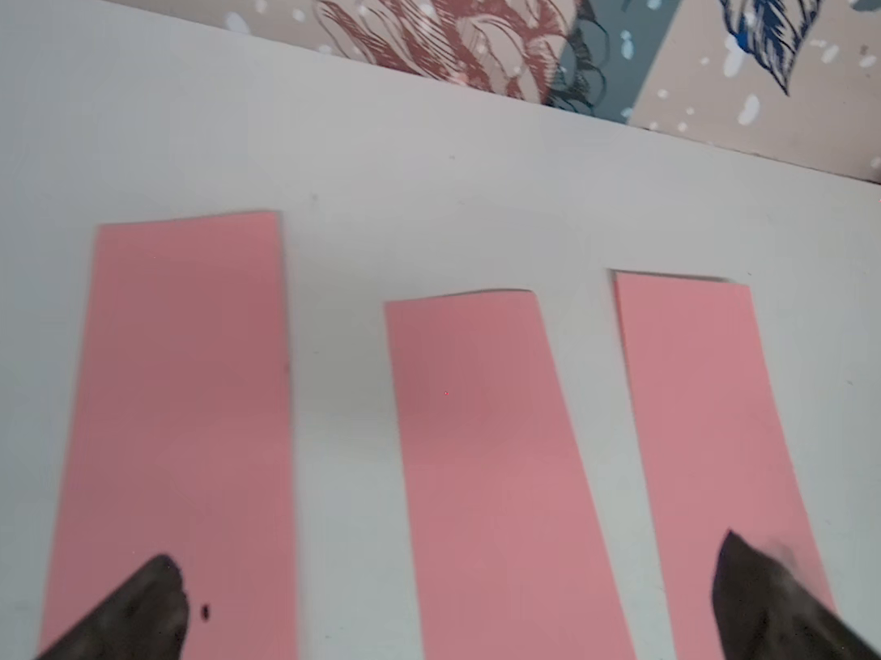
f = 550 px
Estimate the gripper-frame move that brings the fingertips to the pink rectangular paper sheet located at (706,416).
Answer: Right: 16.8 cm; down: 15.8 cm; forward: 21.7 cm
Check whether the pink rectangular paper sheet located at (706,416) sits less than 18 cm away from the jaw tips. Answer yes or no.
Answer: No
